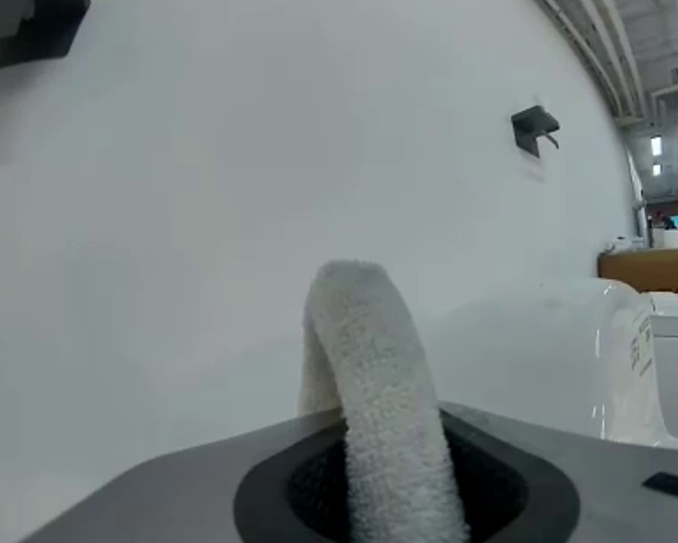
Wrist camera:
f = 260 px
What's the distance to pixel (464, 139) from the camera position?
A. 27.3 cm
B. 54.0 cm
B. 54.0 cm

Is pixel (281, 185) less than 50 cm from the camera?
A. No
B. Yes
B. Yes

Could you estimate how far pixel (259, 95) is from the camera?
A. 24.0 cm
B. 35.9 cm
B. 35.9 cm

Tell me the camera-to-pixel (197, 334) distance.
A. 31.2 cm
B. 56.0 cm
A. 31.2 cm

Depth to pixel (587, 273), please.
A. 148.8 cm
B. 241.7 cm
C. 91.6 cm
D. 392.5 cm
C. 91.6 cm

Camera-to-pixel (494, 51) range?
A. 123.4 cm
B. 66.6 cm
B. 66.6 cm

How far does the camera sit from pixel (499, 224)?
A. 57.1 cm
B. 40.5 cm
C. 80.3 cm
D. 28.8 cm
A. 57.1 cm

